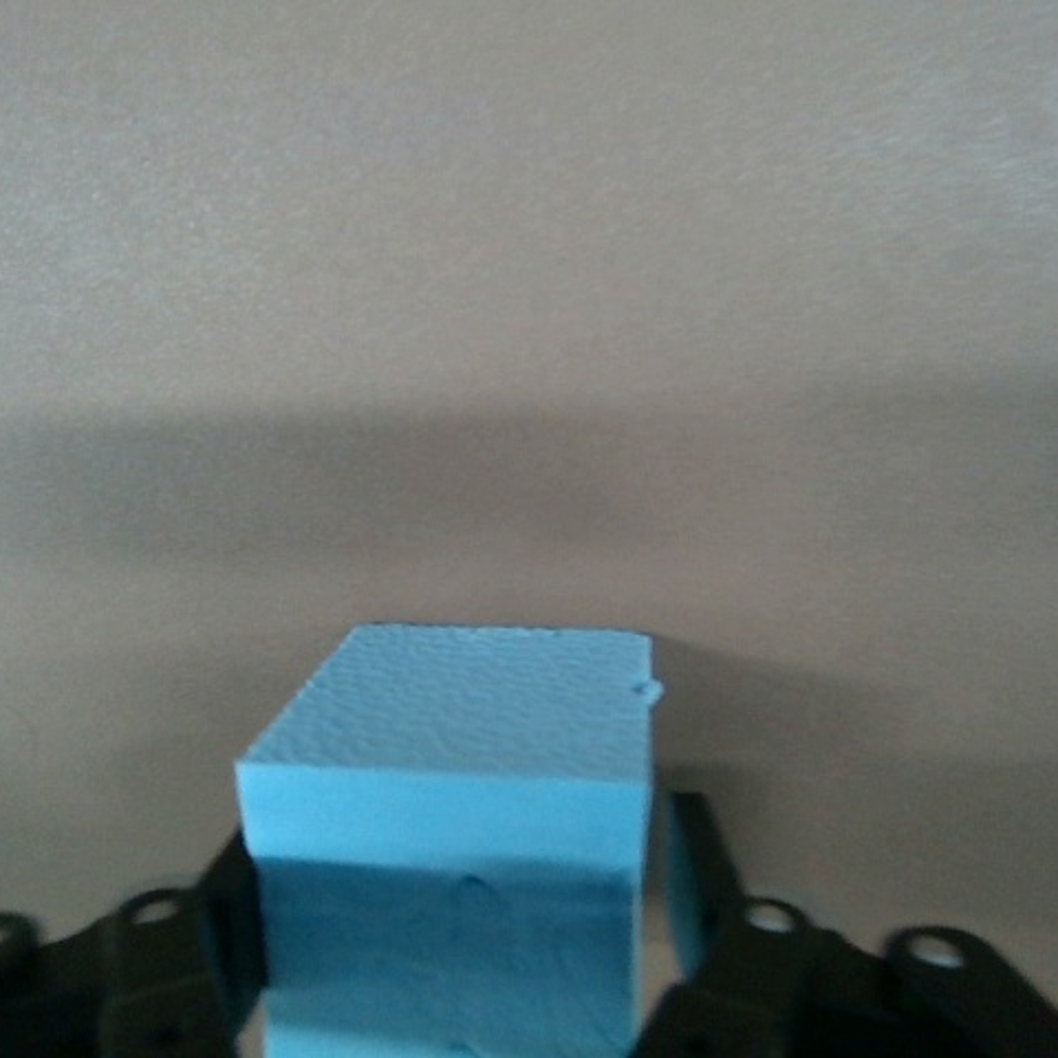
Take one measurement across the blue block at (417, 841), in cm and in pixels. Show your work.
True span: about 5.6 cm
Endpoints: (247, 841), (642, 841)
Span in the image = 642 - 247 = 395 px
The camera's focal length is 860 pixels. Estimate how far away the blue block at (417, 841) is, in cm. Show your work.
Distance from the camera = focal length * true span / span in the image = 860 * 5.6 / 395 = 12.2 cm
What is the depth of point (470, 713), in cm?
13.1
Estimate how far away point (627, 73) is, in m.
0.135
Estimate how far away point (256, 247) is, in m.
0.150
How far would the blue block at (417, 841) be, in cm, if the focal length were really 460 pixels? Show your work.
Distance from the camera = focal length * true span / span in the image = 460 * 5.6 / 395 = 6.5 cm
